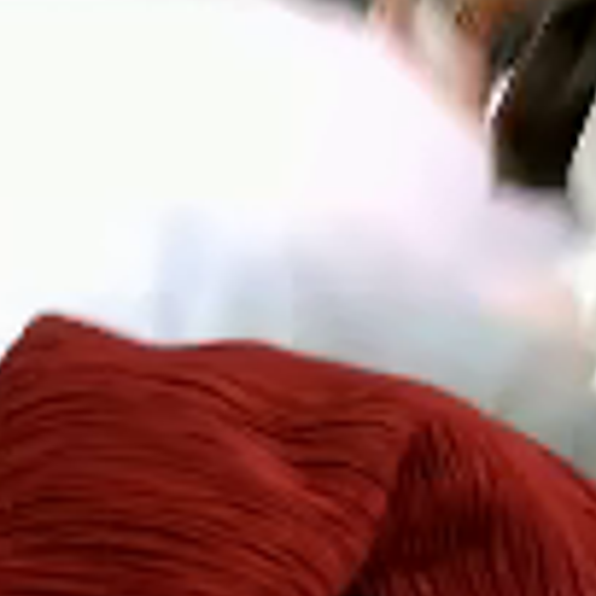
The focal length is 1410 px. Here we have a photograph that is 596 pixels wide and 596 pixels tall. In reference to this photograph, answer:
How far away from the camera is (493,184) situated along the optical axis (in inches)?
37.77

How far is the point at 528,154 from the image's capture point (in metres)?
0.963

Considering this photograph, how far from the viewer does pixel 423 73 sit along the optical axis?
0.950 m

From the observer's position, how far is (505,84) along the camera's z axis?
3.098ft

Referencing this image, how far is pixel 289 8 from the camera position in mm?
982

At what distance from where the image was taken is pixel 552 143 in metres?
0.950

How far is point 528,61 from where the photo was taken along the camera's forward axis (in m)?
0.933

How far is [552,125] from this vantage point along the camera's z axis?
94.5 centimetres
